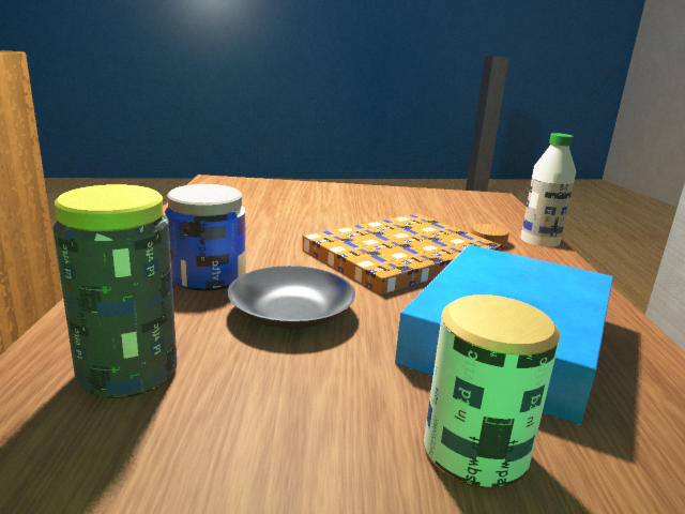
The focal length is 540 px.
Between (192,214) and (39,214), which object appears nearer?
(192,214)

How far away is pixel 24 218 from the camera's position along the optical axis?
61.20 inches

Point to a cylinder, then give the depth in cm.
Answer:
[491, 233], 78.5 cm

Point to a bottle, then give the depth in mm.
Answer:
(549,194), 785 mm

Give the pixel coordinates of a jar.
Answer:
(117, 288)

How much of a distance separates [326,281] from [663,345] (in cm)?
35.5

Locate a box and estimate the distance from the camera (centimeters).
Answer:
(392, 251), 69.5 centimeters

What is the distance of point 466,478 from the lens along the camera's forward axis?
354 mm

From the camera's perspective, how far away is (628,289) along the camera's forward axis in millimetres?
2335

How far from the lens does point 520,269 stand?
1.908ft

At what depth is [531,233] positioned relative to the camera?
81.7 centimetres

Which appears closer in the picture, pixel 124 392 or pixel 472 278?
pixel 124 392

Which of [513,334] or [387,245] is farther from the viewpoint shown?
[387,245]

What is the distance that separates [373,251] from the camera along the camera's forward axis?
0.69m

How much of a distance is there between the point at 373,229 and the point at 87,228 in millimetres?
458

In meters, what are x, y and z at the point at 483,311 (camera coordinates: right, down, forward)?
(0.092, 0.035, 0.355)

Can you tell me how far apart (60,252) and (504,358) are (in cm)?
30.7

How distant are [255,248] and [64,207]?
37.3 centimetres

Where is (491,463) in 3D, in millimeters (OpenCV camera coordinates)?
(95, 132, 346)

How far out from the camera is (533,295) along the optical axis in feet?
1.71

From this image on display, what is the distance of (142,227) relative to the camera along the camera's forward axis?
385mm
